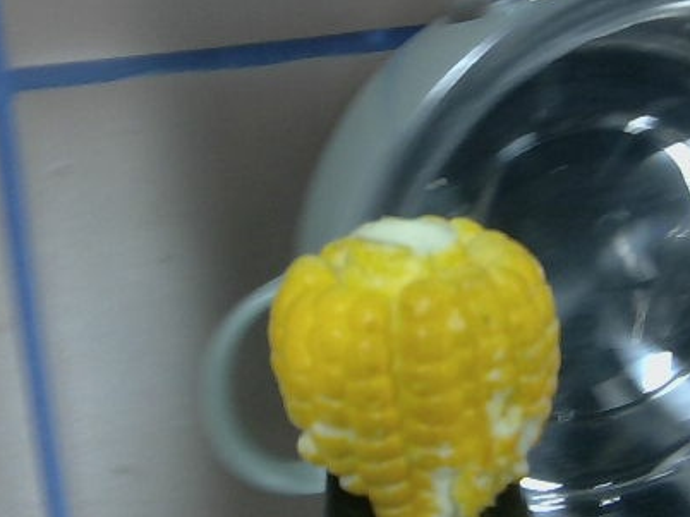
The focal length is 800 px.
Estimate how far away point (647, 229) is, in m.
0.36
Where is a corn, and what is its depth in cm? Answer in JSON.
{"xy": [414, 330], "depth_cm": 12.4}
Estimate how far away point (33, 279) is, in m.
0.36
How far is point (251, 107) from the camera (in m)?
0.36
